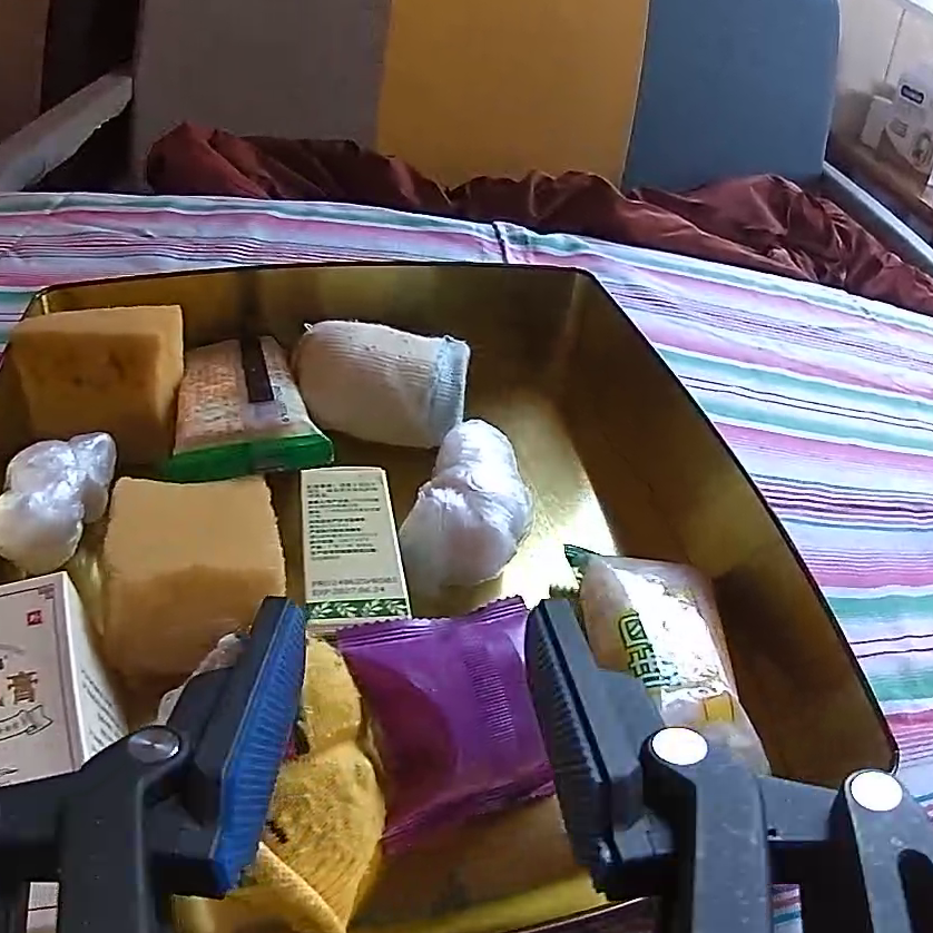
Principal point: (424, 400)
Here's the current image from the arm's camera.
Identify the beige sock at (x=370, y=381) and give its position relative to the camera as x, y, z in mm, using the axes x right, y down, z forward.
[-17, -19, 267]

